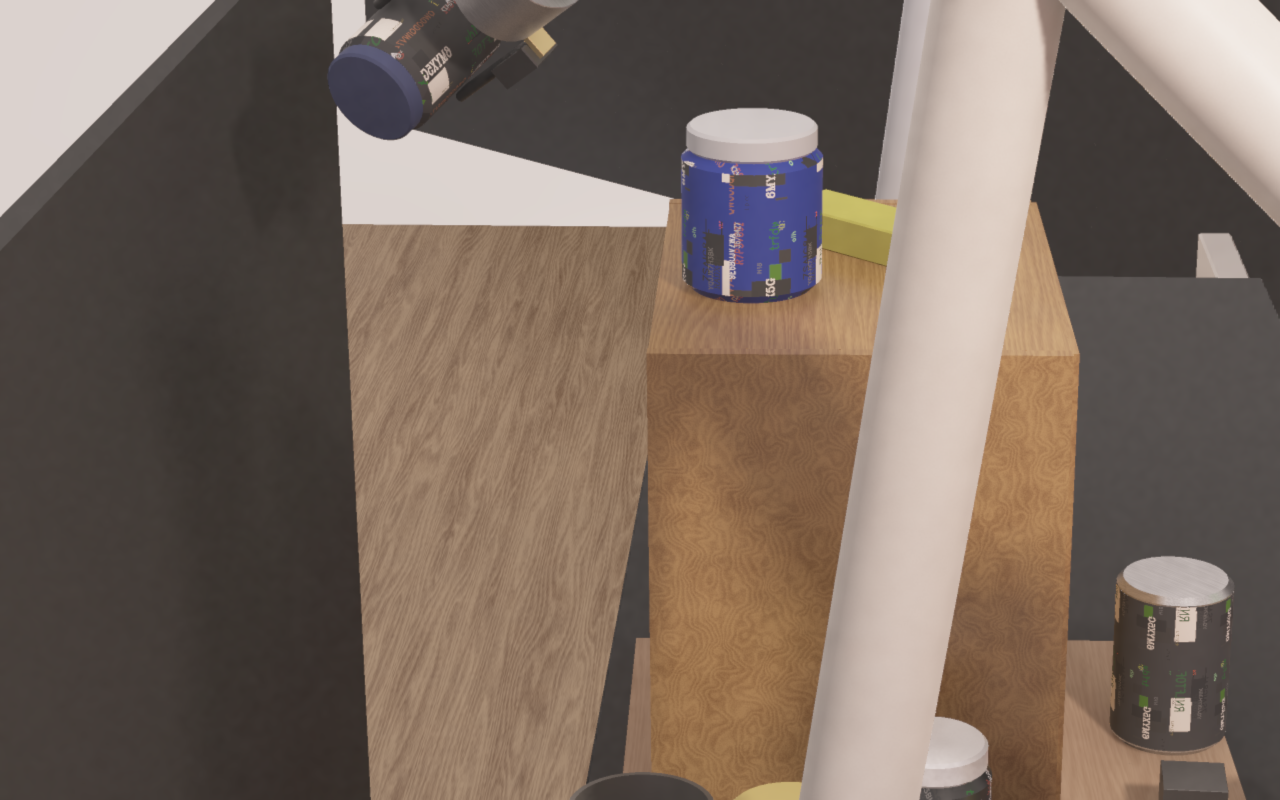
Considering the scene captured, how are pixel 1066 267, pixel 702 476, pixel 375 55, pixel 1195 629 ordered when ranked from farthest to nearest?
pixel 1066 267
pixel 375 55
pixel 1195 629
pixel 702 476

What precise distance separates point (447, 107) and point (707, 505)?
17.815ft

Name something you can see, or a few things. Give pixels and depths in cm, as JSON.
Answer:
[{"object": "jar", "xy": [406, 65], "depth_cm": 206.7}]

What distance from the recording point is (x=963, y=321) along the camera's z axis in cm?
126.7

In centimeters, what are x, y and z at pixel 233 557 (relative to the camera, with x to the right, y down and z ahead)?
(-33.2, 12.9, 234.3)

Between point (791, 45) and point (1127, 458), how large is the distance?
152.49 inches

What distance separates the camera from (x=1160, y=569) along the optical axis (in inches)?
72.26

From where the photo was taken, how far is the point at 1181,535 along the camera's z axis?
2.175 meters

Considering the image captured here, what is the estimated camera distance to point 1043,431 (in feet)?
5.299

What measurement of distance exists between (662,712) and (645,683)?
0.830 ft

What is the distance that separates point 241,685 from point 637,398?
9.509 feet

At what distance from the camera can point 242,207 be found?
2.361m

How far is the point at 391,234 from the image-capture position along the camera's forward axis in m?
6.257

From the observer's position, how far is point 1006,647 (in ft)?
5.452

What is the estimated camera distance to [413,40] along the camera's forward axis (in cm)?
207.5

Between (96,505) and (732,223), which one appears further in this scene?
(96,505)

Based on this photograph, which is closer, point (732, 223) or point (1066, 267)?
point (732, 223)

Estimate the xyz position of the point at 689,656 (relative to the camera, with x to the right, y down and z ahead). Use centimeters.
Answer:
(2.9, 15.0, 167.4)
